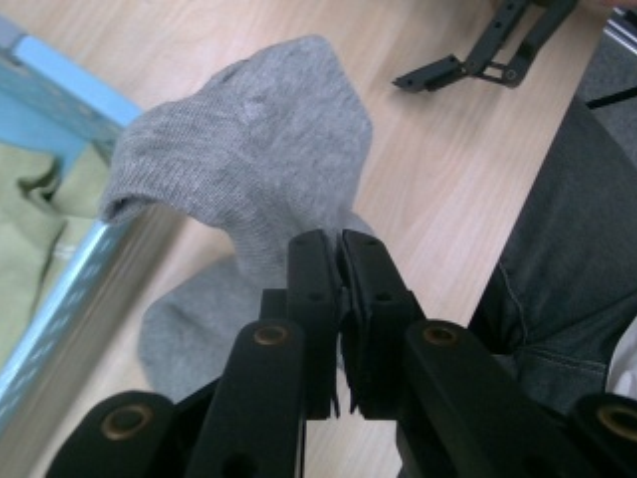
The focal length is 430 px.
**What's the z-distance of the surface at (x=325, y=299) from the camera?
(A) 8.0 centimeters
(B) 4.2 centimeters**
(A) 8.0 centimeters

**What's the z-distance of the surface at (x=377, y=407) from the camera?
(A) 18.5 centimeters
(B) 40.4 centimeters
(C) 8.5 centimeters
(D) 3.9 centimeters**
(C) 8.5 centimeters

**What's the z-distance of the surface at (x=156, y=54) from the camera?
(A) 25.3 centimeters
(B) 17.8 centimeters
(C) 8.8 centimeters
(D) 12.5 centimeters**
(A) 25.3 centimeters

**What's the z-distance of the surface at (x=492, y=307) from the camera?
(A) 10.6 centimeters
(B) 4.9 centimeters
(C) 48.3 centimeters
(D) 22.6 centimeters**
(C) 48.3 centimeters

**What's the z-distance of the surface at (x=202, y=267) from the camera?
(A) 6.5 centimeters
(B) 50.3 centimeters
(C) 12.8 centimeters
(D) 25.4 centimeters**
(D) 25.4 centimeters

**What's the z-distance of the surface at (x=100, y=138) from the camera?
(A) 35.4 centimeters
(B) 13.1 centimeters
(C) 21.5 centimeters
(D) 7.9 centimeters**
(C) 21.5 centimeters

